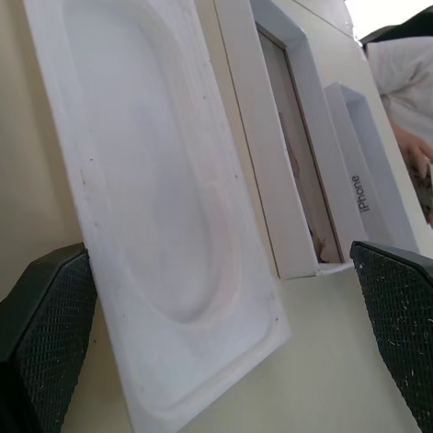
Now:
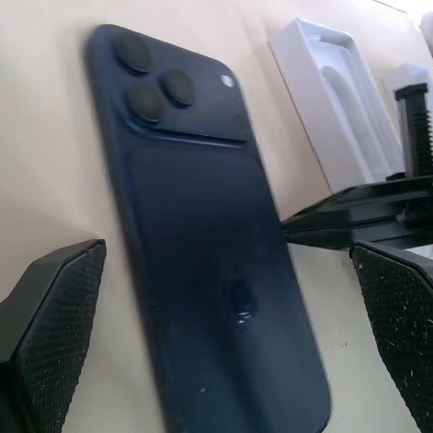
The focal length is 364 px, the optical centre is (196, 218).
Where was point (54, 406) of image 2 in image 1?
on the gripper
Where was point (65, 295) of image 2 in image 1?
on the gripper
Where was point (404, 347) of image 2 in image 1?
on the gripper
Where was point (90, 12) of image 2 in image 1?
out of view
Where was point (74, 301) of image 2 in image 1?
on the gripper
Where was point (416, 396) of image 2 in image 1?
on the gripper
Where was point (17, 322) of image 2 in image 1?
on the gripper
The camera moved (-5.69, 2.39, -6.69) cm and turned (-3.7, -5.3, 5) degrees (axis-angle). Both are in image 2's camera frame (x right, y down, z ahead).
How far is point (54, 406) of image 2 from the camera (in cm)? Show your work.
Same point in image 1: it moves with the camera, so can't triangulate
Estimated depth ≈ 6.8 cm
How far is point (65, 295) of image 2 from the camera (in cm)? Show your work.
Same point in image 1: it moves with the camera, so can't triangulate
Estimated depth ≈ 7.4 cm
